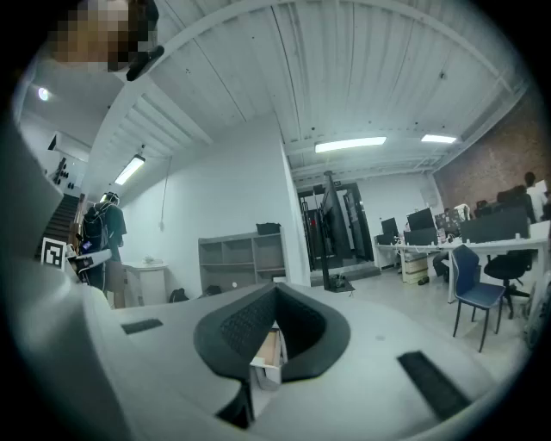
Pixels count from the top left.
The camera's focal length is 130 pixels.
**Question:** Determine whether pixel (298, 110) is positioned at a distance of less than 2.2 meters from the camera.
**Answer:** yes

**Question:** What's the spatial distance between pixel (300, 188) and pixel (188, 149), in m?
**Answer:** They're about 2.81 meters apart.

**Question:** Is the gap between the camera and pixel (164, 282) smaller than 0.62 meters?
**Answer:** no

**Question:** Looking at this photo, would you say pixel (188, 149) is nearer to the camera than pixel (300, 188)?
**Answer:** yes

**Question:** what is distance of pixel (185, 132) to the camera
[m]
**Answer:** Depth: 1.47 meters.

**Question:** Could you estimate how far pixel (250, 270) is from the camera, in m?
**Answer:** Depth: 1.14 meters.

